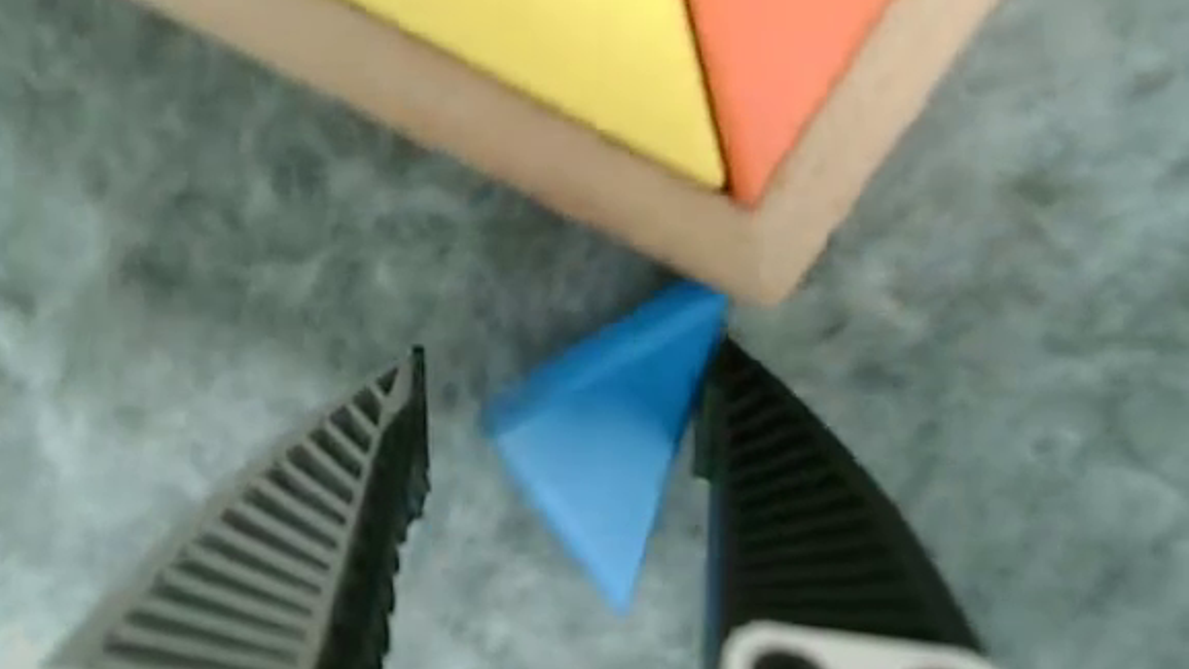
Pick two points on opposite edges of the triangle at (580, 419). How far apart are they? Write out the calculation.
Actual size ~ 2.2 cm
Opposite edges: (505, 394), (675, 452)
Apparent size = sqrt((675 - 505)**2 + (452 - 394)**2) = 180 px
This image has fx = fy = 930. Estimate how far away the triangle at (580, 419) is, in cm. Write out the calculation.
Distance from the camera = focal length * actual size / apparent size = 930 * 2.2 / 180 = 11.4 cm
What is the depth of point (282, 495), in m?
0.096
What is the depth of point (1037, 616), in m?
0.132
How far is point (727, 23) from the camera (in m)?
0.094
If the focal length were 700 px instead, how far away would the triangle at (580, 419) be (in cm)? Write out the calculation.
Distance from the camera = focal length * actual size / apparent size = 700 * 2.2 / 180 = 8.6 cm
